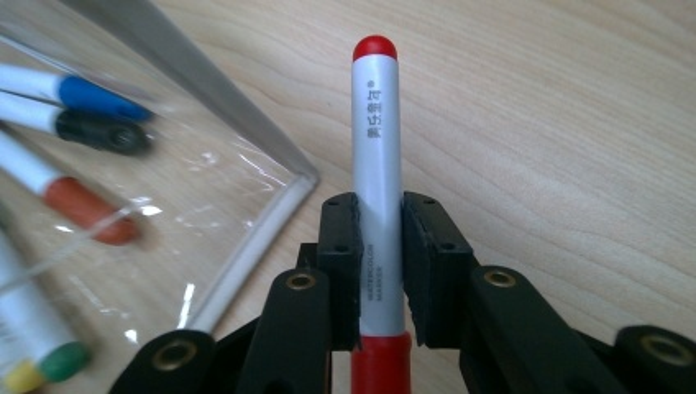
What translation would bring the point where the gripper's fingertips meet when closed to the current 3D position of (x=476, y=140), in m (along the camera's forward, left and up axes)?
(0.042, -0.047, 0.031)

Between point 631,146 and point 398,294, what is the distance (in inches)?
4.79

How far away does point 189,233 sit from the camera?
162 millimetres

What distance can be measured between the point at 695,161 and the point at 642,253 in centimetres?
4.3

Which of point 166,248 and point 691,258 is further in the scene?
point 166,248

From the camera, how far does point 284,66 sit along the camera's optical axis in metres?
0.18

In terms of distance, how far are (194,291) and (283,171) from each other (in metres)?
0.07

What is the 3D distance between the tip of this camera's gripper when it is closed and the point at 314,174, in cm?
5.1

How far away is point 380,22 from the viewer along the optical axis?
0.18 meters

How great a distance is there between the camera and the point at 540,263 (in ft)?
0.45

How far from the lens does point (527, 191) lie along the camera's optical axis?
0.14 metres

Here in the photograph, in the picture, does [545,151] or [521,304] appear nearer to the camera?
[521,304]

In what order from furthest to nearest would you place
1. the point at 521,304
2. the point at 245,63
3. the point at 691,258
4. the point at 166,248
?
the point at 245,63, the point at 166,248, the point at 691,258, the point at 521,304

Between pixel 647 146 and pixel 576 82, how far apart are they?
0.125ft

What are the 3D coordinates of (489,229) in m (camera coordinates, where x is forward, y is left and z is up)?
(0.143, -0.057, -0.013)

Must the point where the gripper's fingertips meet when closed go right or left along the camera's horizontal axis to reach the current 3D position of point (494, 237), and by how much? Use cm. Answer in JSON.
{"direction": "right", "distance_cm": 5.0}

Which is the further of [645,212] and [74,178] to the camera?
[74,178]

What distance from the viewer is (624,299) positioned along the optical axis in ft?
0.43

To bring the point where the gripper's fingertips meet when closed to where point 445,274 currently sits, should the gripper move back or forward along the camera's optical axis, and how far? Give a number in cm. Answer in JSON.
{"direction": "back", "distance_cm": 3.8}

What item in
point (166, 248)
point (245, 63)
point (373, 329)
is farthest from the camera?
point (245, 63)

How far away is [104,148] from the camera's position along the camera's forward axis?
169 mm

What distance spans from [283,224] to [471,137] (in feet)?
0.29

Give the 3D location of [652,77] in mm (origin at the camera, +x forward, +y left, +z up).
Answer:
(149, -129, 50)

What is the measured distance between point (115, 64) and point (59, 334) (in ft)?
0.46

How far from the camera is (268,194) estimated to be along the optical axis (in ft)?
0.53

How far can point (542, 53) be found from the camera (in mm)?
160

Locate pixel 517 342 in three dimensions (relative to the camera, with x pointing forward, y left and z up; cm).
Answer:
(5.4, -2.6, -2.2)
